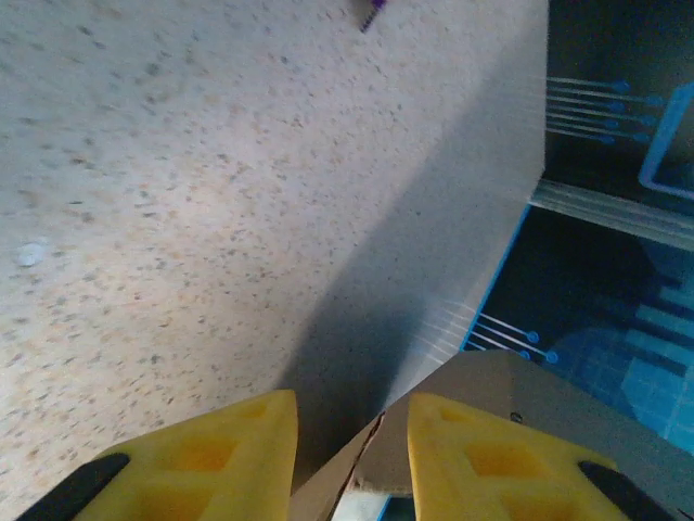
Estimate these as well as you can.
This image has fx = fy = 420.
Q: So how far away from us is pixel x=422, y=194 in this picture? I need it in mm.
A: approx. 356 mm
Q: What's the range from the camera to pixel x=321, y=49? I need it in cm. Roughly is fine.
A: approx. 20 cm
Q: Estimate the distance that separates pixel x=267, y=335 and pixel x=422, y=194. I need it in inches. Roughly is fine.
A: approx. 7 in
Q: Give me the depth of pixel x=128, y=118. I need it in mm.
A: approx. 140 mm
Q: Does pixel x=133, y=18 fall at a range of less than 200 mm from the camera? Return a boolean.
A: true
